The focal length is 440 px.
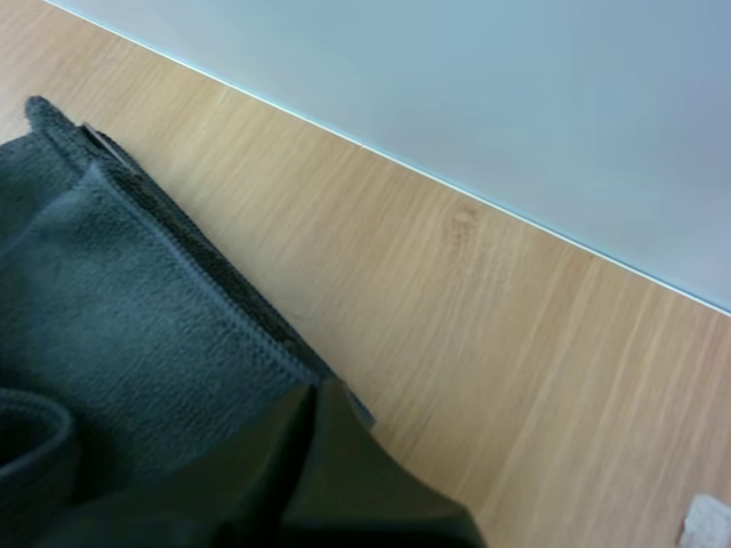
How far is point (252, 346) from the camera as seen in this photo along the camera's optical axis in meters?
0.17

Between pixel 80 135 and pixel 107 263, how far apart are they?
0.243ft

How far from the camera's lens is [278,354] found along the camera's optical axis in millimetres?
166

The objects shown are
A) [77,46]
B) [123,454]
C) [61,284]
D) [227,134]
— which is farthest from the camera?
[77,46]

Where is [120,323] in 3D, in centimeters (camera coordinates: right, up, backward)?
(-9.8, -1.8, -17.4)

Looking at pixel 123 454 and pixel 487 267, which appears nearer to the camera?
pixel 123 454

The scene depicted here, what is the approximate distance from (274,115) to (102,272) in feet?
0.37

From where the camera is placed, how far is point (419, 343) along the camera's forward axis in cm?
18.2

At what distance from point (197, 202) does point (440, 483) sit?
0.551 feet

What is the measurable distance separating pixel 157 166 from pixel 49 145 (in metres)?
0.05

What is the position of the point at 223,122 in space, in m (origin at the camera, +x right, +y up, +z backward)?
(-0.077, 0.083, -0.234)

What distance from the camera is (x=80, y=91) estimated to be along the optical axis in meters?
0.25

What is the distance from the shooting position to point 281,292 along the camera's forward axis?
196 mm

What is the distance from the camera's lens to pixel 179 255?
182 millimetres

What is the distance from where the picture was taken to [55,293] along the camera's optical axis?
181 mm

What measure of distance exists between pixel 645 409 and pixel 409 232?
116 mm

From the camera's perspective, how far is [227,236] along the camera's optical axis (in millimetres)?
209

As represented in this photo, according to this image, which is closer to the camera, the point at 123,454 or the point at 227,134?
the point at 123,454

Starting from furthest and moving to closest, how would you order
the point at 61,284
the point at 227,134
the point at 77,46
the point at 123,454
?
the point at 77,46 → the point at 227,134 → the point at 61,284 → the point at 123,454

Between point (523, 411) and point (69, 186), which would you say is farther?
point (69, 186)

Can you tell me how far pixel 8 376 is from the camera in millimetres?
171

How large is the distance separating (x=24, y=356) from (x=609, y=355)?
23.0cm

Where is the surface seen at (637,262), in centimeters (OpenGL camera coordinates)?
(11.1, 0.7, -18.1)
